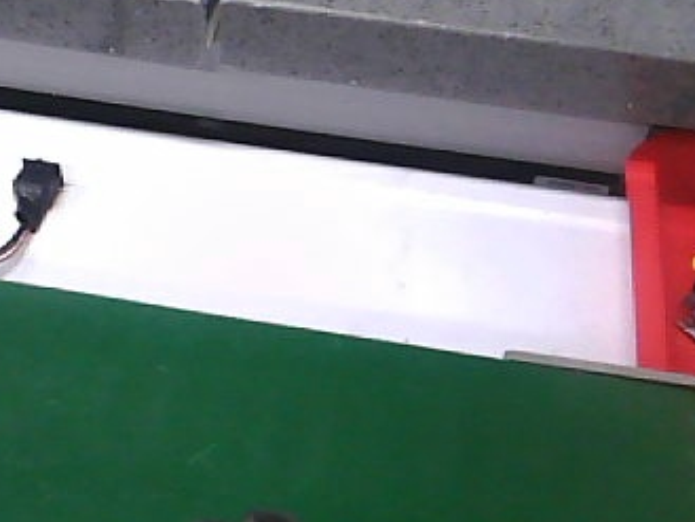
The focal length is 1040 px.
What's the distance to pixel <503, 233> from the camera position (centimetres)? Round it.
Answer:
54 centimetres.
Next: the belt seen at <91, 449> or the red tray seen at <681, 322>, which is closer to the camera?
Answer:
The belt.
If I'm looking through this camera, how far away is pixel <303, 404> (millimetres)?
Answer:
379 millimetres.
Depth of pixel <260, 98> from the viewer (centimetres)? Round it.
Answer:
56 centimetres.
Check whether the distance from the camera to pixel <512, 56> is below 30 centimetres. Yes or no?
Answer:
No.
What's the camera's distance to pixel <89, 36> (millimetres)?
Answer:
521 millimetres.
